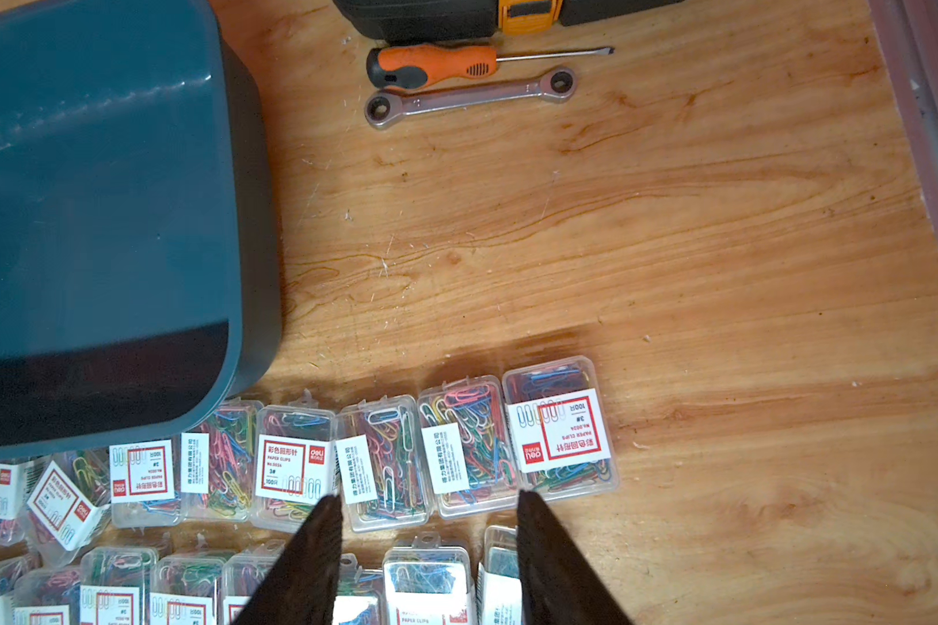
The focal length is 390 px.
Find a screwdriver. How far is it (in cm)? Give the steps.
Pixel: (414, 67)
Edge pixels: (367, 71), (613, 50)
Size in the image = √((613 - 367)² + (71 - 50)²) = 247 px
Real size ≈ 15.7 cm
Depth = focal length × real size / size in the image = 390 × 15.7 / 247 = 24.8 cm
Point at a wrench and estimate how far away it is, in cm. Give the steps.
Pixel: (391, 106)
Edge pixels: (364, 112), (576, 80)
Size in the image = √((576 - 364)² + (112 - 80)²) = 214 px
Real size ≈ 14.0 cm
Depth = focal length × real size / size in the image = 390 × 14.0 / 214 = 25.5 cm
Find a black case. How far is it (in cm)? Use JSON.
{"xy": [421, 0], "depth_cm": 22.3}
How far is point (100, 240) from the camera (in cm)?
29.6
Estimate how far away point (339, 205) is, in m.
0.272
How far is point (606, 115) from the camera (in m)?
0.245
